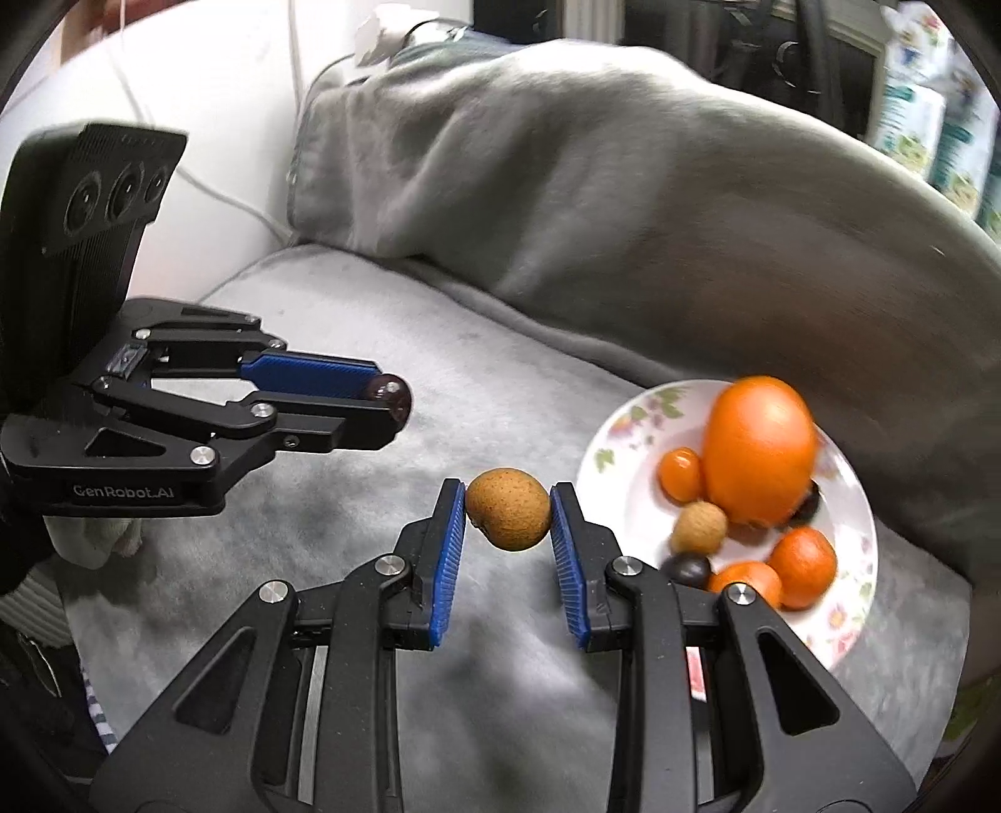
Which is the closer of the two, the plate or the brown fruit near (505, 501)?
brown fruit
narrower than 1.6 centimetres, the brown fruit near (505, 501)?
no
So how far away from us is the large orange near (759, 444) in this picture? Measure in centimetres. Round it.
14
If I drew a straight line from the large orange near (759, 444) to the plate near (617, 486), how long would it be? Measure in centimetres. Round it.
7
